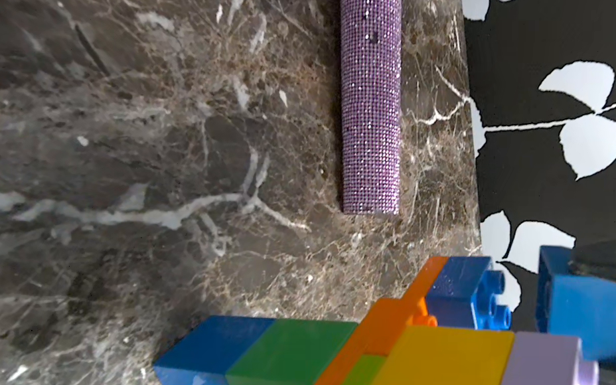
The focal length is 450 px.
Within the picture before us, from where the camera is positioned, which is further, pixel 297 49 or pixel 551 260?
pixel 297 49

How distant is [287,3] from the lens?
0.27m

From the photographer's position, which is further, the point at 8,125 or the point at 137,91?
the point at 137,91

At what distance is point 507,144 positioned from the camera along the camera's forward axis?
595 mm

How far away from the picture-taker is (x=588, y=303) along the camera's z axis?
132 mm

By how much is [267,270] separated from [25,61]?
0.12 meters

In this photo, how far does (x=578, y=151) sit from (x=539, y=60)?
12.6 centimetres

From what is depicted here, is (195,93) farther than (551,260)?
Yes

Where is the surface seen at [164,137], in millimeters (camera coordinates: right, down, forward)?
(-55, -20, 205)

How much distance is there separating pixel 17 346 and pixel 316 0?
0.755ft

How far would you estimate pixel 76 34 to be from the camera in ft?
0.60

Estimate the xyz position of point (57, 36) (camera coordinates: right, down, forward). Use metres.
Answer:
(-0.078, -0.047, 0.178)

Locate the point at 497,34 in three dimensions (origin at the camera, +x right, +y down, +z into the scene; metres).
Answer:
(0.263, -0.207, 0.595)

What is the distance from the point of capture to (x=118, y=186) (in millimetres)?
187

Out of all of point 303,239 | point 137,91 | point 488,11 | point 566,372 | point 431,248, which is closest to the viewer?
point 566,372

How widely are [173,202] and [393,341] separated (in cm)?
11.2

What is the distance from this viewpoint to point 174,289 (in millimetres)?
200

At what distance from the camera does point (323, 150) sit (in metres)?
0.29

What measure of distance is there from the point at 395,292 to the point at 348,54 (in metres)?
0.17

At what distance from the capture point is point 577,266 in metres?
0.14

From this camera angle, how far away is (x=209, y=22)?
229 millimetres

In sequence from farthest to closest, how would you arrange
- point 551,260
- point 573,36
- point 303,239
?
1. point 573,36
2. point 303,239
3. point 551,260

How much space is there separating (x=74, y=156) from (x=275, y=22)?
13.1 cm
